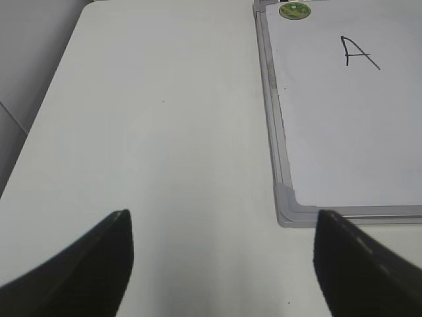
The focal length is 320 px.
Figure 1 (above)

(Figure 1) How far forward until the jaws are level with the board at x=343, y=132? ~12.0in
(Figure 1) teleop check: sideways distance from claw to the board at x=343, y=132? 6.6in to the right
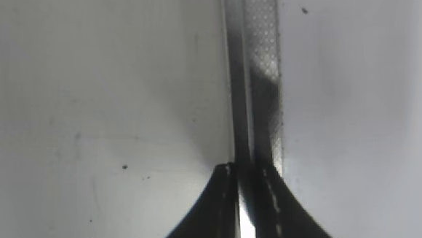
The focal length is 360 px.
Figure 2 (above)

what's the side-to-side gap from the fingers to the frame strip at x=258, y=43 0.2in to the right
